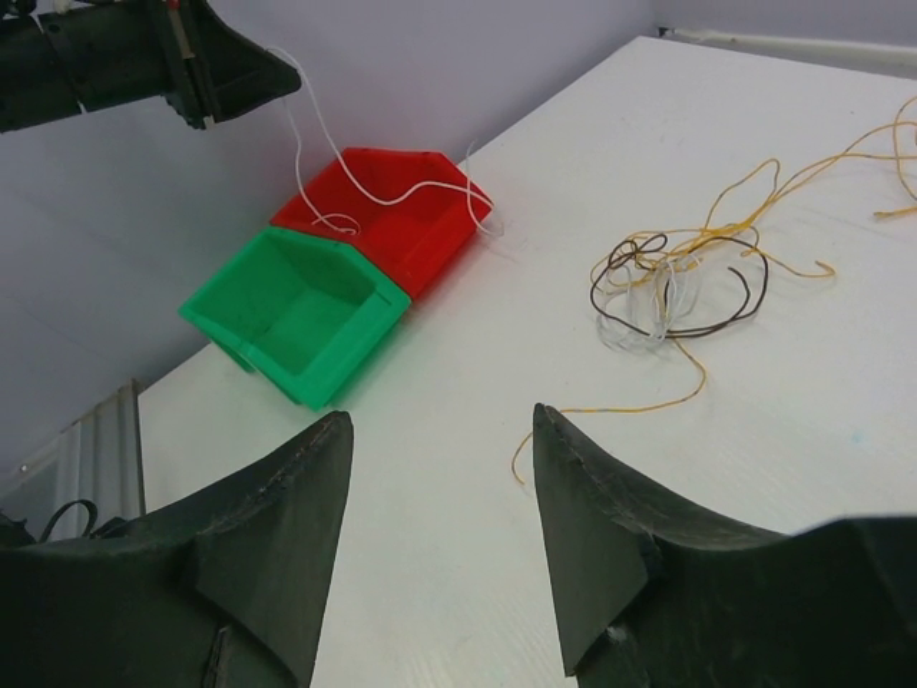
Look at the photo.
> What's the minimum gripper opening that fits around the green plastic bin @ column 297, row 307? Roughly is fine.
Roughly 126 millimeters.
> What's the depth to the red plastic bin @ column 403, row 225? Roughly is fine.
About 588 millimeters.
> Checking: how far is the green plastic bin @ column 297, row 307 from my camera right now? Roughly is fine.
579 millimeters or so.
